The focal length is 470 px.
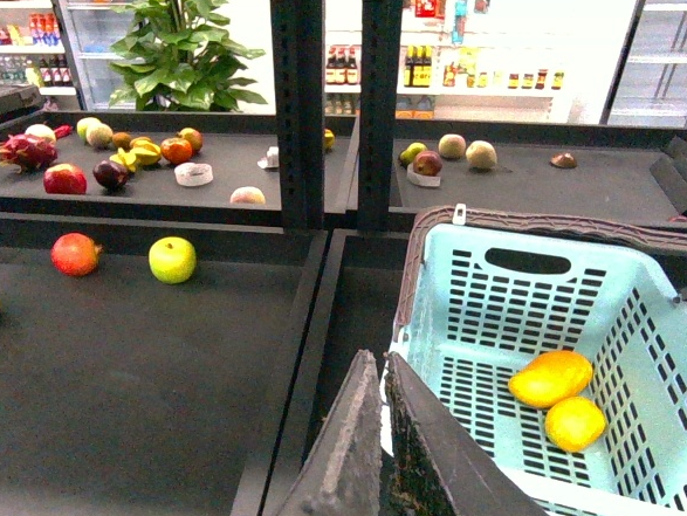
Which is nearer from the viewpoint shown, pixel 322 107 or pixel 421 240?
pixel 421 240

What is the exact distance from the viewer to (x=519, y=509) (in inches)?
2.39

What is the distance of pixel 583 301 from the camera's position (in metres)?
0.621

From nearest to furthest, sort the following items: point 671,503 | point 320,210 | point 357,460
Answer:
point 357,460
point 671,503
point 320,210

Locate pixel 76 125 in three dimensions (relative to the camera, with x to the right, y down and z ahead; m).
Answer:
(-0.983, -0.487, 1.691)

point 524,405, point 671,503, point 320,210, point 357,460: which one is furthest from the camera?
point 320,210

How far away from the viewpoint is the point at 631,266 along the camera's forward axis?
0.582 metres

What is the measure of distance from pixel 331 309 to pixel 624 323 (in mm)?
380

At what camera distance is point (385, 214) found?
0.902 m

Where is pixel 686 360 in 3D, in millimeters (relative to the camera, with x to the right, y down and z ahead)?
(328, 99, 450)

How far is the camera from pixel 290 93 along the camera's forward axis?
0.784m

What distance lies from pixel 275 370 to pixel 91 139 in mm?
1319

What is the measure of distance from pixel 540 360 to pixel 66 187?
3.727ft

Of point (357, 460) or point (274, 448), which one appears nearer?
point (357, 460)

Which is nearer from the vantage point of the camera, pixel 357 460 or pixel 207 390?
pixel 357 460

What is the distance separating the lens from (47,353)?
70.0cm

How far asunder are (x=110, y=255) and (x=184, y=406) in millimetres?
470

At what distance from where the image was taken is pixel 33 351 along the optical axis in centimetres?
70.2

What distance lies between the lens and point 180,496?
19.81 inches

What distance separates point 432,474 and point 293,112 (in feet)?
2.589

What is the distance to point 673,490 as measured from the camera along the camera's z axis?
422 mm

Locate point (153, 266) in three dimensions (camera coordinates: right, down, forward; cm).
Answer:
(-34.4, 1.5, 83.8)

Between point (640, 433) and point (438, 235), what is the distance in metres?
0.317
